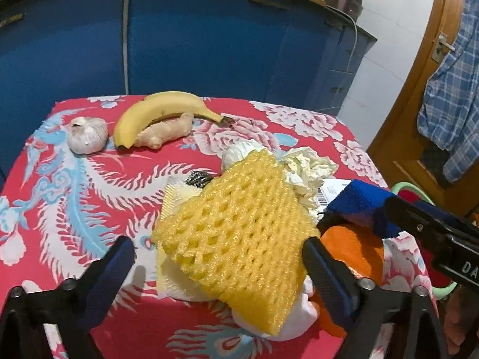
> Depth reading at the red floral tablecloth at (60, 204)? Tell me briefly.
Roughly 17.7 centimeters from the viewpoint.
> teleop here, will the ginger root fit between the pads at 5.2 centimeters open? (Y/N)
Y
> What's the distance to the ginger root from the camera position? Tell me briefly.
About 24.9 centimeters from the camera.
